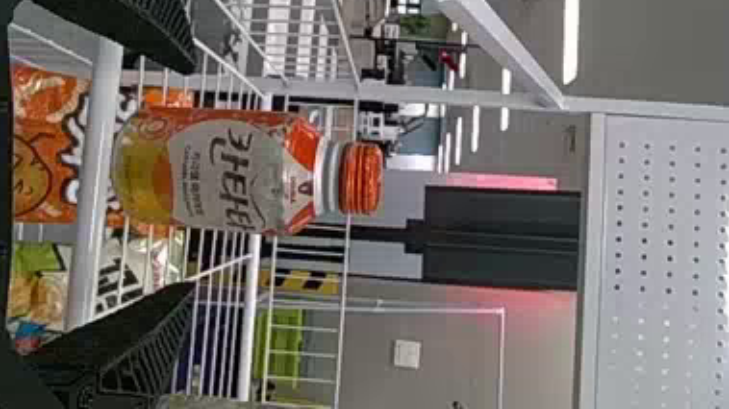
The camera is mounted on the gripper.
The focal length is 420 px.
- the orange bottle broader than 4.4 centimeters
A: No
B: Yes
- B
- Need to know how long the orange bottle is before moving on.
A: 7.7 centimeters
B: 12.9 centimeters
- B
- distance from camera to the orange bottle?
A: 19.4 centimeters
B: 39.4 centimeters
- A
